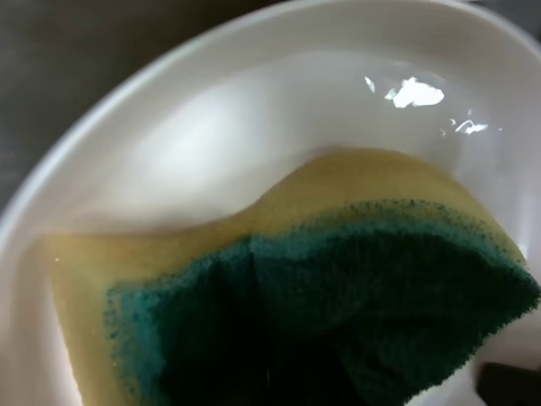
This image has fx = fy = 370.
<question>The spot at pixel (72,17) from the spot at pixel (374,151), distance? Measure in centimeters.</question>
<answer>7.4</answer>
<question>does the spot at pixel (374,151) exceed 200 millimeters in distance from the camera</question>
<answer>no</answer>
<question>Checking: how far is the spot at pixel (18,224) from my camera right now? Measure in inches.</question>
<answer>2.8</answer>
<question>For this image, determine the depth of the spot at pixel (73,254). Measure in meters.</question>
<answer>0.077</answer>
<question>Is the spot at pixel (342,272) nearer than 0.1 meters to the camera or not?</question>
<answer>yes</answer>
